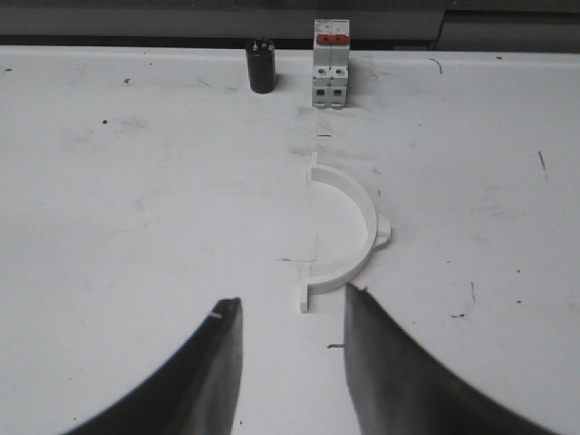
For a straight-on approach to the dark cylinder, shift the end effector 1.4 inches to the left and 2.4 inches up.
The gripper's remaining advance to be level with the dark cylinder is 15.2 inches.
